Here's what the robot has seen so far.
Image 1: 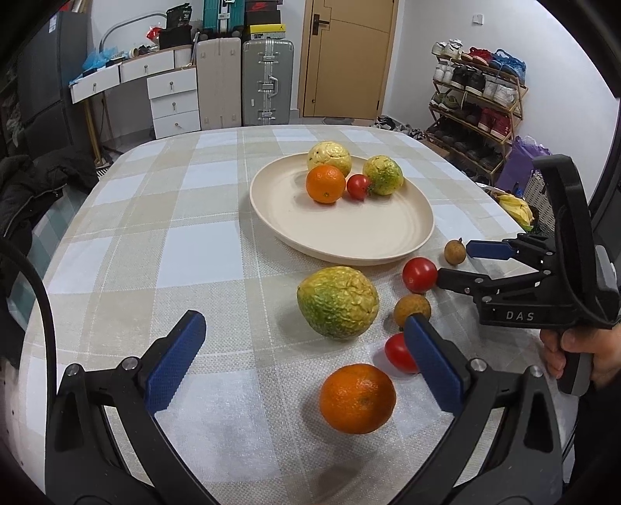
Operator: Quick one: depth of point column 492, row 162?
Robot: 1085 mm.
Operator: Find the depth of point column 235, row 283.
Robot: 180 mm.
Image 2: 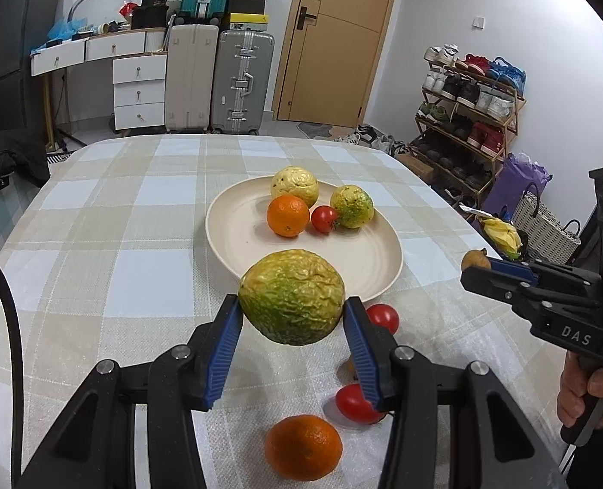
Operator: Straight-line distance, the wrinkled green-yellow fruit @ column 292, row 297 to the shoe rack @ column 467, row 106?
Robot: 1607 mm.
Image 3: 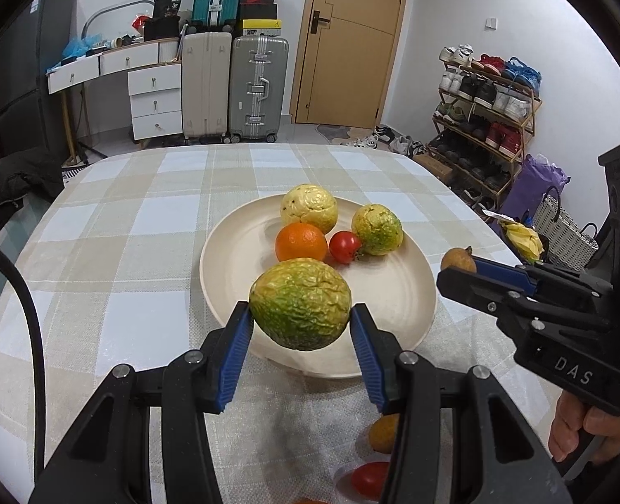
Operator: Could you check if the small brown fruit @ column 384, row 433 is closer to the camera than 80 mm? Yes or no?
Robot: No.
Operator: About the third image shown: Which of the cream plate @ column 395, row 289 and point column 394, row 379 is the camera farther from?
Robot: The cream plate @ column 395, row 289.
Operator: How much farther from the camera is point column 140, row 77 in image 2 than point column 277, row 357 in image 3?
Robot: 945 mm.
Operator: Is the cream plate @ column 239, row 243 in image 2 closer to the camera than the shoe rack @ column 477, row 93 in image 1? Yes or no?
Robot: Yes.
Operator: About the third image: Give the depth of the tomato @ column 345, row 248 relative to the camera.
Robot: 217 mm.
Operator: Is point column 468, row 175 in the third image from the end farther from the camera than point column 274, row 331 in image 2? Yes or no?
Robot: Yes.
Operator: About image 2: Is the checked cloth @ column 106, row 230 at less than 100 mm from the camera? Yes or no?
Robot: No.
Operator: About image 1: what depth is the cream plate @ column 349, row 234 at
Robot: 228 mm.
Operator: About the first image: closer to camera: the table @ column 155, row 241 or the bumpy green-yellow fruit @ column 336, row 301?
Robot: The bumpy green-yellow fruit.
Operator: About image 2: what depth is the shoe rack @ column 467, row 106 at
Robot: 1127 mm.
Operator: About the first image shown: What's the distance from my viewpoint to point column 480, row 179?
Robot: 1212 mm.
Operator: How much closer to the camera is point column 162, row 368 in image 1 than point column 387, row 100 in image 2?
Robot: 2021 mm.
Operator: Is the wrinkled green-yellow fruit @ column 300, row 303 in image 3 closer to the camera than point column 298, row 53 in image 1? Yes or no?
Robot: Yes.
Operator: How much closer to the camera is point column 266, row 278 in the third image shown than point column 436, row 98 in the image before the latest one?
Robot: 1373 mm.
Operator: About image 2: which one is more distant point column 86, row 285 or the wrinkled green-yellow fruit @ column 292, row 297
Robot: Point column 86, row 285.
